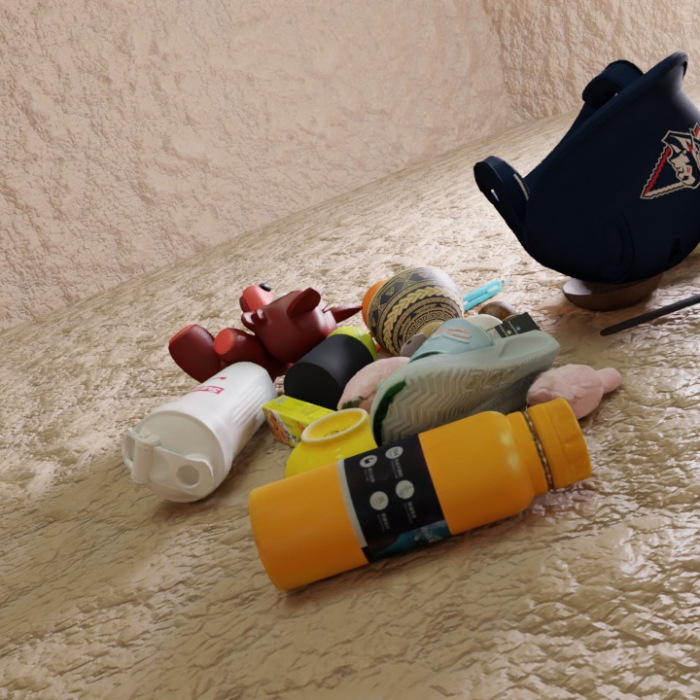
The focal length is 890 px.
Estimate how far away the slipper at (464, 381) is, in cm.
73.4
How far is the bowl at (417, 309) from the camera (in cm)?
100.9
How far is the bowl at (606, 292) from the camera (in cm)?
101.1
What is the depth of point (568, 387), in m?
0.732
